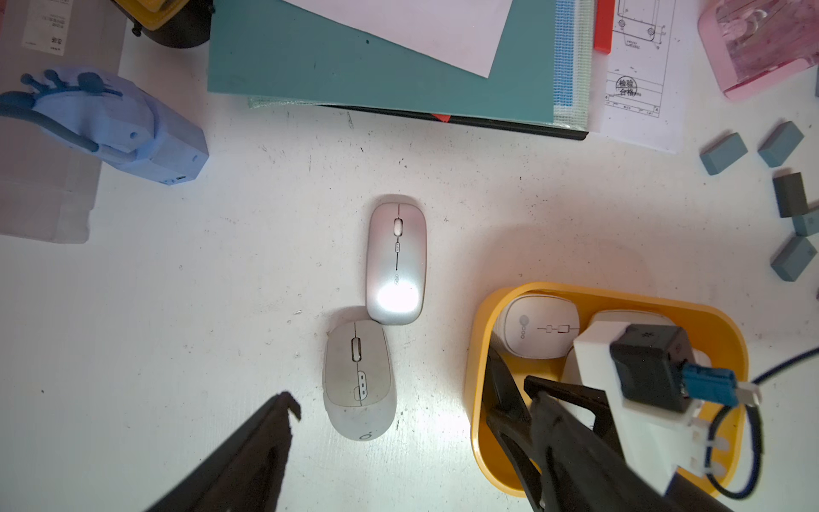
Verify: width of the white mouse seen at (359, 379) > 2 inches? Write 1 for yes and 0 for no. 1
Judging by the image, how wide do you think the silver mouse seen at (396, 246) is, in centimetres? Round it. 6 centimetres
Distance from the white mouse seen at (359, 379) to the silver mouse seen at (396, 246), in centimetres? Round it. 11 centimetres
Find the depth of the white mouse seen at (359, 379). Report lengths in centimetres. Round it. 25 centimetres
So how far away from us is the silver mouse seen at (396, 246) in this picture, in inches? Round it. 10 inches
